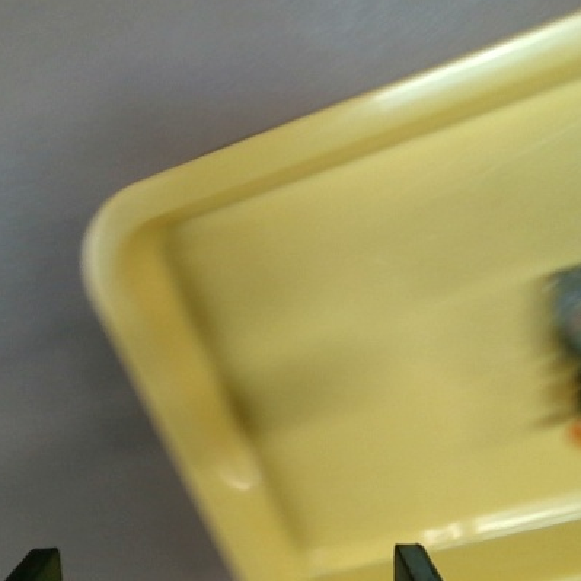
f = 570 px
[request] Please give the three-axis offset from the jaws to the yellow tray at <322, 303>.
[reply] 3.8 centimeters right; 7.0 centimeters up; 10.0 centimeters forward.
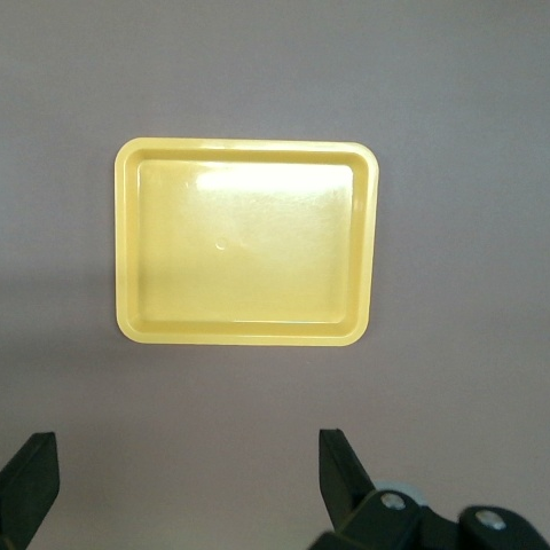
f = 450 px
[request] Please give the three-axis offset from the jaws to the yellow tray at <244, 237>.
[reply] 5.0 centimeters right; 6.2 centimeters up; 44.1 centimeters forward.
